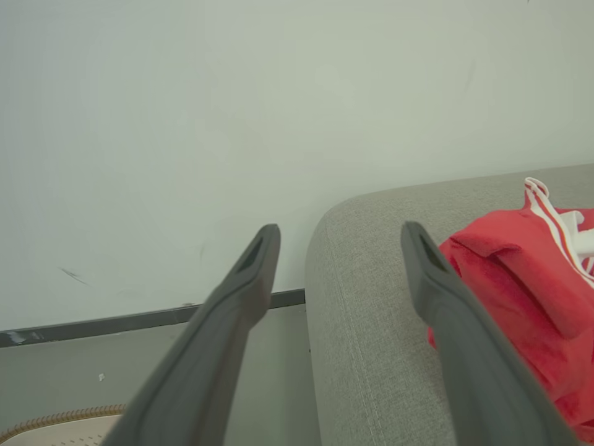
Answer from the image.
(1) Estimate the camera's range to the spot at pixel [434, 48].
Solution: 16.9 inches
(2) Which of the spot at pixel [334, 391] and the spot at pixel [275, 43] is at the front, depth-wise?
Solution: the spot at pixel [334, 391]
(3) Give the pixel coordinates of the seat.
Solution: [373, 346]
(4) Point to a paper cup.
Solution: I don't see the paper cup anywhere in the frame.
